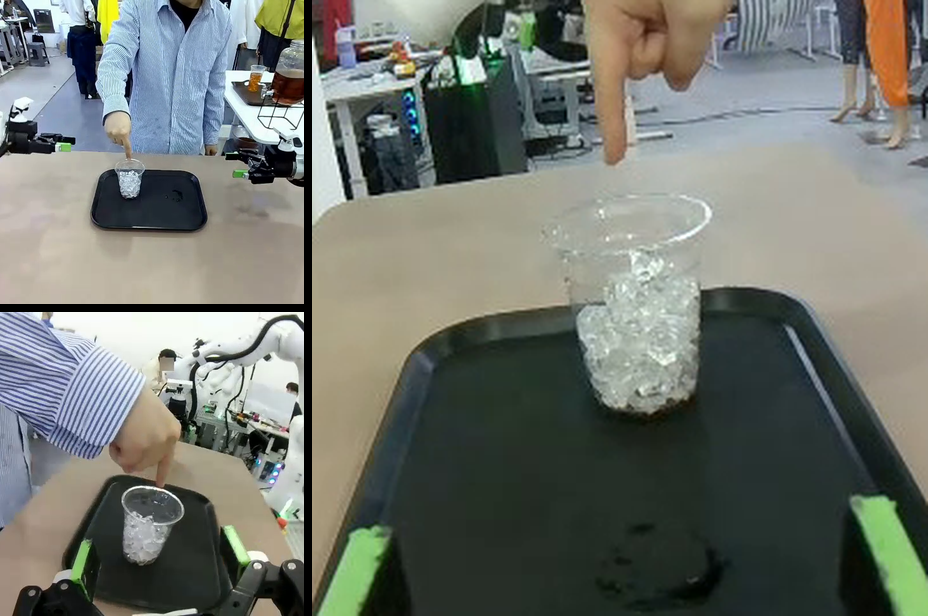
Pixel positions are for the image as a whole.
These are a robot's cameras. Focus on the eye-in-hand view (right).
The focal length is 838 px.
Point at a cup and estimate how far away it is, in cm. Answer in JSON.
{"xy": [629, 298], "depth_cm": 40.9}
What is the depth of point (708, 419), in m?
0.426
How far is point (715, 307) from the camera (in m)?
0.541
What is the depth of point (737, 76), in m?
5.813
